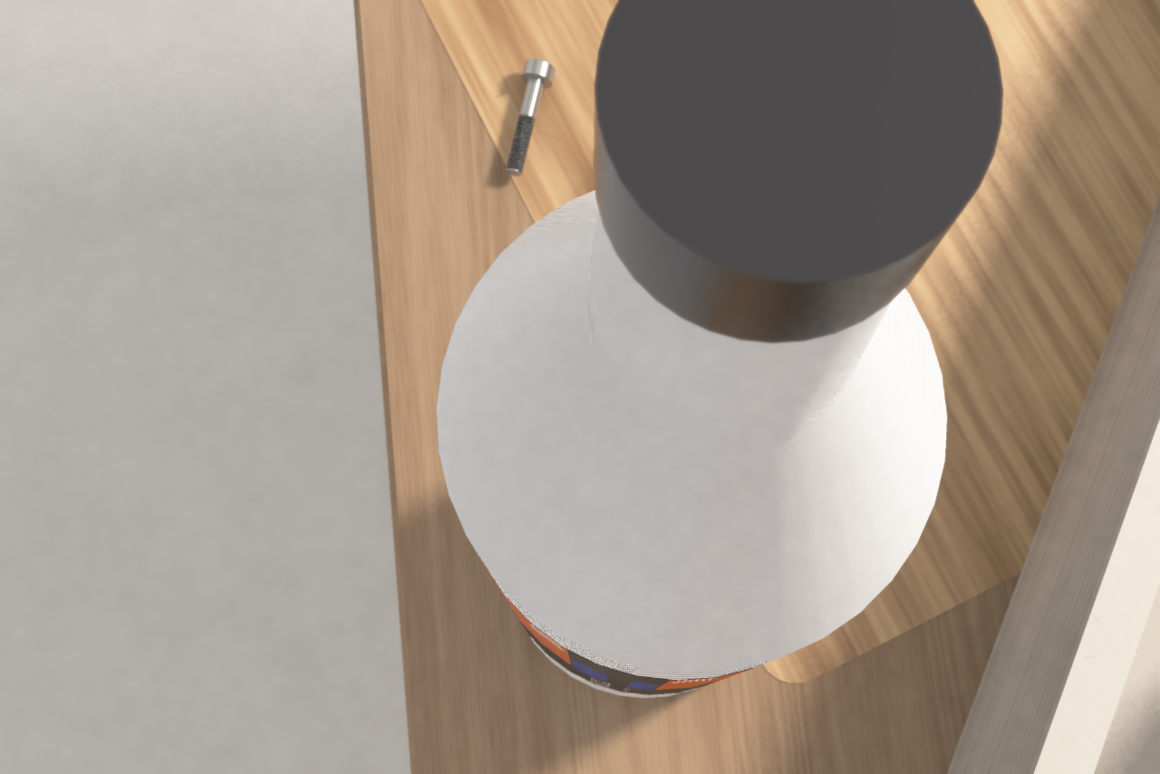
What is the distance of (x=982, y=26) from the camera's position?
0.361 ft

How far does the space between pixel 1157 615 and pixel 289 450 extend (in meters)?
0.976

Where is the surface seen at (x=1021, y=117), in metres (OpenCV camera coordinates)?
(0.128, -0.078, 0.430)

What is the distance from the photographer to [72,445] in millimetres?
1285

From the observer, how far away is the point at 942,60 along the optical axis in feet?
0.359

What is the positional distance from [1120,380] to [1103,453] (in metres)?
0.024

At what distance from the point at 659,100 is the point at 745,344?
0.026 m

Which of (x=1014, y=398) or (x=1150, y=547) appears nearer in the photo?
(x=1150, y=547)

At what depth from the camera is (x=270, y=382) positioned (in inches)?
51.07

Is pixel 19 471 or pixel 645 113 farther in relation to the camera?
pixel 19 471

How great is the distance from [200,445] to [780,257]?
1.229 m

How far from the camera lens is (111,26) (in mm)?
1374

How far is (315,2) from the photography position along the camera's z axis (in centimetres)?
137.8

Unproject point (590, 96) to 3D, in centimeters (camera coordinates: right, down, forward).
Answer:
(0.3, -8.5, 43.2)

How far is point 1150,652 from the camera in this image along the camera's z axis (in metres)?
0.393

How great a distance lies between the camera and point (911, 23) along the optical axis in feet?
0.361

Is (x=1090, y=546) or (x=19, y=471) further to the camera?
(x=19, y=471)
